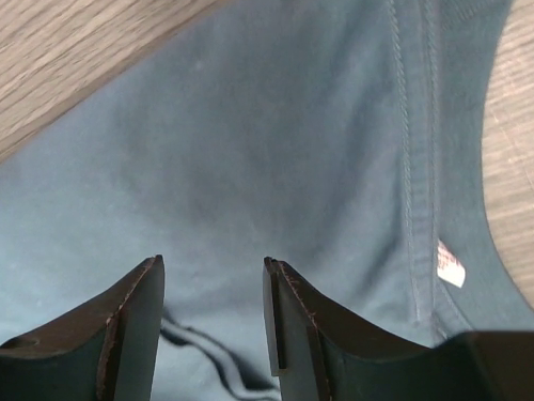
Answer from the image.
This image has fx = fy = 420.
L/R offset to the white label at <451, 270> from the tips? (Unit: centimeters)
right 8.8
